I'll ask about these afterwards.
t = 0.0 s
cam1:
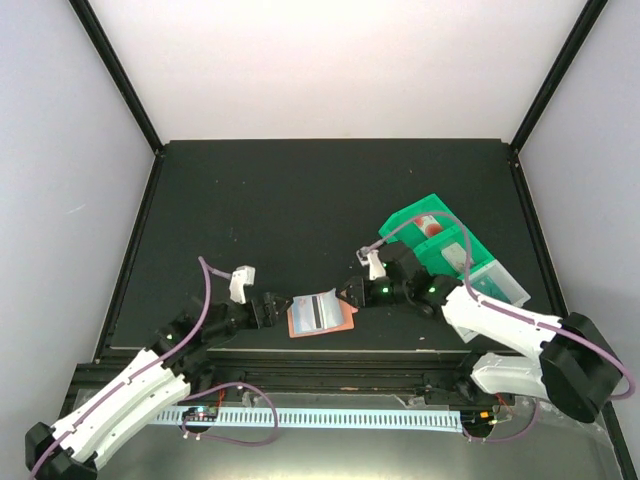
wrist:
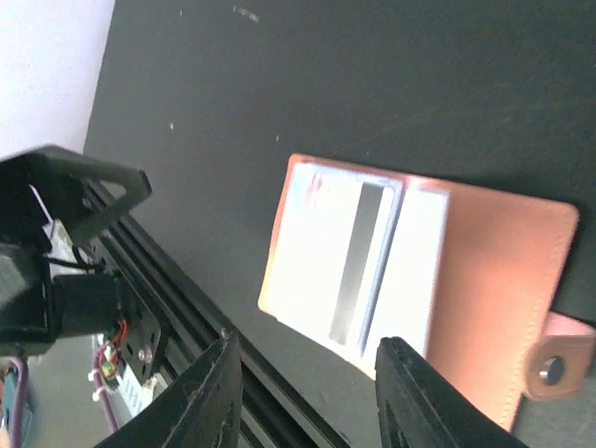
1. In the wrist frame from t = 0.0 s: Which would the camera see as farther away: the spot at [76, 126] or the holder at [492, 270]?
the spot at [76, 126]
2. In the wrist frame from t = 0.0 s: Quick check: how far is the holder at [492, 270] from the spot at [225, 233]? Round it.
20 cm
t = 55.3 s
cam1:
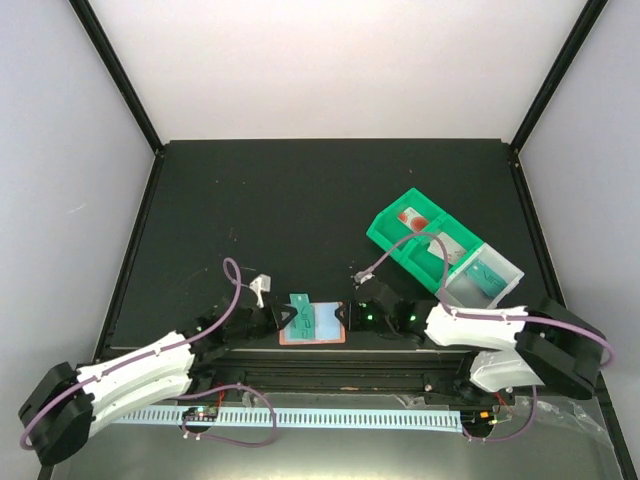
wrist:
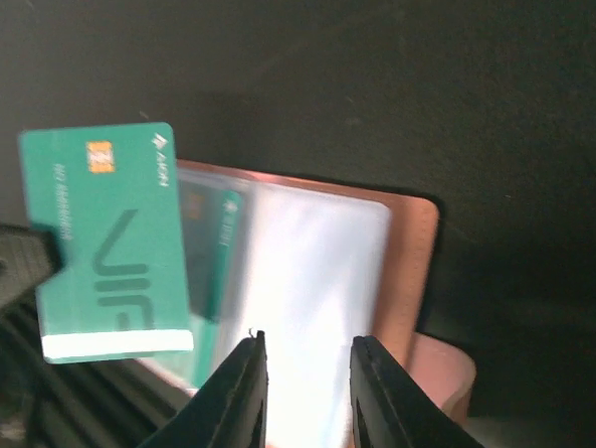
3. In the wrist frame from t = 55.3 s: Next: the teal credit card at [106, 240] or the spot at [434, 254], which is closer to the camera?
the spot at [434, 254]
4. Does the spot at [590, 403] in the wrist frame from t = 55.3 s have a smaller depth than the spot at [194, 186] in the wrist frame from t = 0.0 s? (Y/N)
Y
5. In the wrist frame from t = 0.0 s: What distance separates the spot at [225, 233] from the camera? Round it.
31 cm
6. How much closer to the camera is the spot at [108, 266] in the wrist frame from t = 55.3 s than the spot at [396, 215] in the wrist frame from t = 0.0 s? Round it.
5 cm
